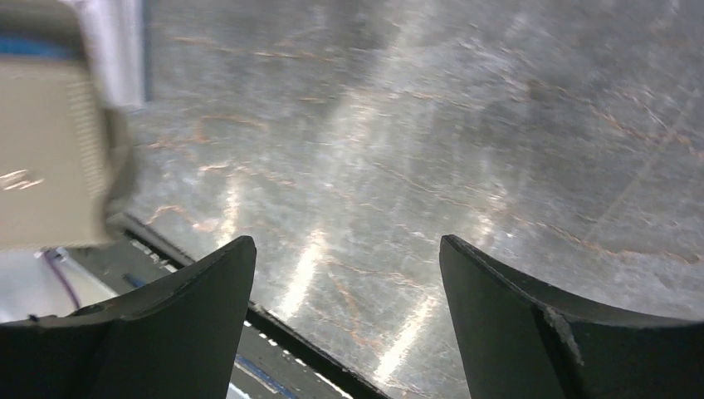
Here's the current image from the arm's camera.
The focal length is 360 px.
The distance from the camera to the spot at pixel (417,128) comes out to 0.207 m.
Looking at the spot at pixel (362,338) and the spot at pixel (628,73), the one further back is the spot at pixel (362,338).
The range from the camera to the spot at pixel (193,78) is 0.264 m.
